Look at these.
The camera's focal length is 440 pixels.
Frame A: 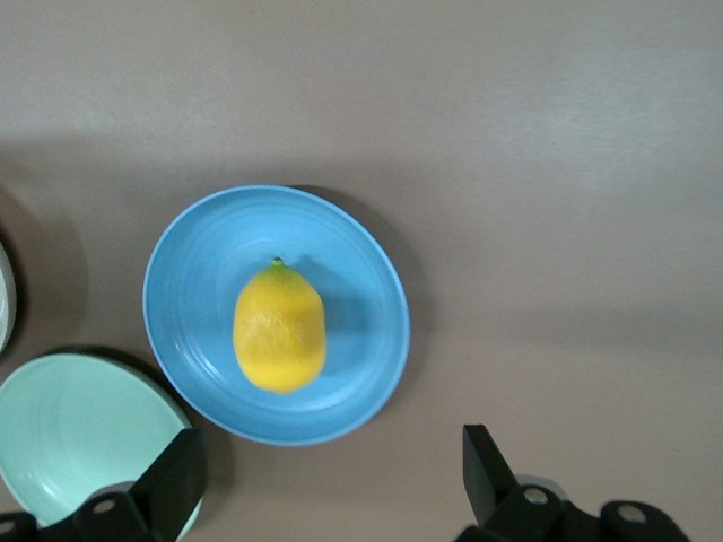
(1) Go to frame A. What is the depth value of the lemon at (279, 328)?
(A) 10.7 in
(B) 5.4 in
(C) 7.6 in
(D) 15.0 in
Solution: A
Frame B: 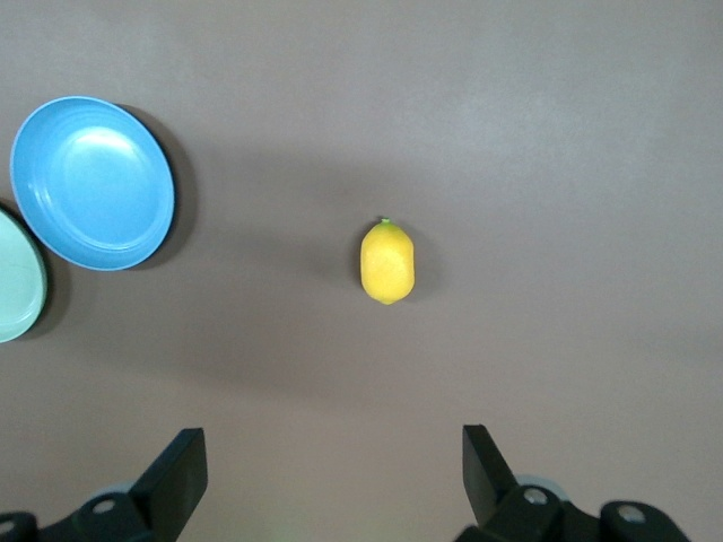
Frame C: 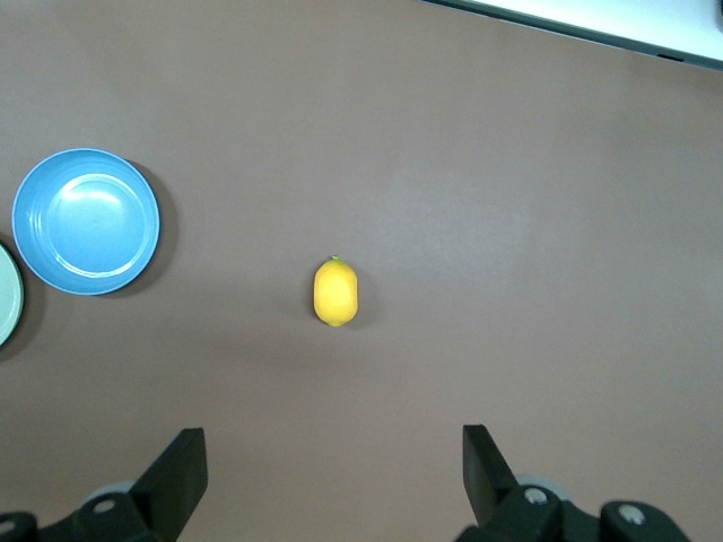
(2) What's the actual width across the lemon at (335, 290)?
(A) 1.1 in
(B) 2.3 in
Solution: B
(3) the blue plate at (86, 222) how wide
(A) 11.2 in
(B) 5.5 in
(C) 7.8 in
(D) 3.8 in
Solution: C
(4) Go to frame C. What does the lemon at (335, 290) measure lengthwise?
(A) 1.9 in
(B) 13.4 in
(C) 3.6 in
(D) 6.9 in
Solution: C
